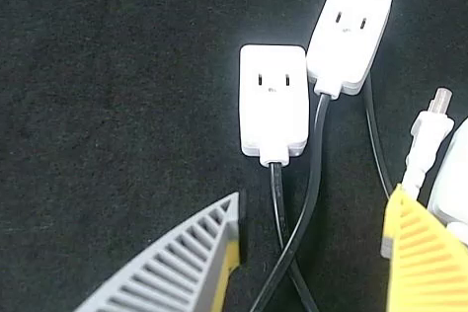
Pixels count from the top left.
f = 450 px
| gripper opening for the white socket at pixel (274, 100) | 3 cm |
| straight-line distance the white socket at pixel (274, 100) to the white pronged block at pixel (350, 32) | 5 cm |
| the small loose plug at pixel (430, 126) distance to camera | 19 cm |
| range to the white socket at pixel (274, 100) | 19 cm |
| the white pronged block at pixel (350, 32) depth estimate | 21 cm |
